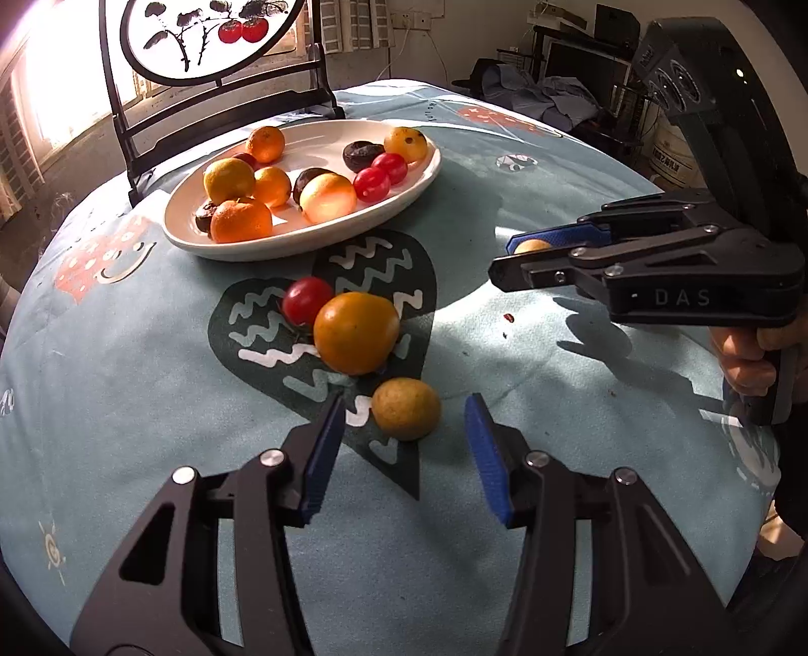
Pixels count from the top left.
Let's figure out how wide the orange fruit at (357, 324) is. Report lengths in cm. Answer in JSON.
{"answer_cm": 3.7}
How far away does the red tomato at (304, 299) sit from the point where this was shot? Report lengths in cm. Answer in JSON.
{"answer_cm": 14.9}
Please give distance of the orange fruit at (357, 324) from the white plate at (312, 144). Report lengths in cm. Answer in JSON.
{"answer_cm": 29.5}
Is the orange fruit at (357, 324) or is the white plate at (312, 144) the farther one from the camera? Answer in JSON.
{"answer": "white plate"}
